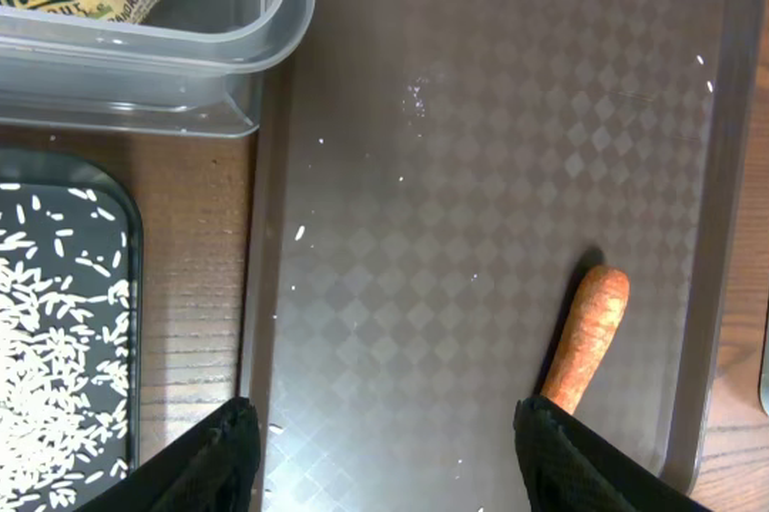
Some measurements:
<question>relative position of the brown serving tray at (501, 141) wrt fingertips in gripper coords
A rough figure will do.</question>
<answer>6 centimeters to the right; 2 centimeters up; 18 centimeters forward</answer>
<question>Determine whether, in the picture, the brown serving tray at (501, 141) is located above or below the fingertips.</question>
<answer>above</answer>
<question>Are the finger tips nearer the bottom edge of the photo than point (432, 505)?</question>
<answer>no</answer>
